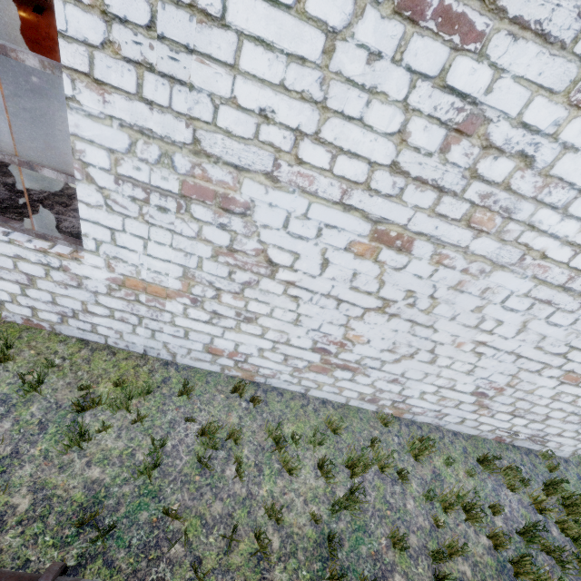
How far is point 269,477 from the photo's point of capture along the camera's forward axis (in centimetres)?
434

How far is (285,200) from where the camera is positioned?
323cm

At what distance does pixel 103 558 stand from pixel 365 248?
15.0 ft

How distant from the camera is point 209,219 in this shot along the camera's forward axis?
3.43 meters

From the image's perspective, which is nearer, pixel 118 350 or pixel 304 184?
pixel 304 184

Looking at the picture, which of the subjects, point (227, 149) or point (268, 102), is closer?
point (268, 102)

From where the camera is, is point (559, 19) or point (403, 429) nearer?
point (559, 19)

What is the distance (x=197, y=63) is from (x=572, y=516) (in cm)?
915

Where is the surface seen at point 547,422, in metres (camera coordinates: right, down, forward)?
(5.16, 2.65, 5.82)

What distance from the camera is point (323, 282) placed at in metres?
3.92

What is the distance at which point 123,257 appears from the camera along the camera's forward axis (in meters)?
3.83

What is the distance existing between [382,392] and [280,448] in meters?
2.16

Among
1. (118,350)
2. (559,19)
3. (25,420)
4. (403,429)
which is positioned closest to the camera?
(559,19)

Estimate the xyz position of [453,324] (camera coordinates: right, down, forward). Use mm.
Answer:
(2402, 502, 4281)

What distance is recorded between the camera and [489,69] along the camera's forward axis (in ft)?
8.00

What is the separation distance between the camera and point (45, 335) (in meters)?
4.77

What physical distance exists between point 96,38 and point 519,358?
659cm

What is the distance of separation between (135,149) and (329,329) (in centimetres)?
336

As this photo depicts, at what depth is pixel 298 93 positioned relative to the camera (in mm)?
2613

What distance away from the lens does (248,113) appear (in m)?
2.73

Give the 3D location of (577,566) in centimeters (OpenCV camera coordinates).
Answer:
(487, 469, 493)

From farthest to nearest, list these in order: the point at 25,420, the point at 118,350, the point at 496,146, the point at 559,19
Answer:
1. the point at 118,350
2. the point at 25,420
3. the point at 496,146
4. the point at 559,19

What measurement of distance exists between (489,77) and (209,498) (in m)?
5.58
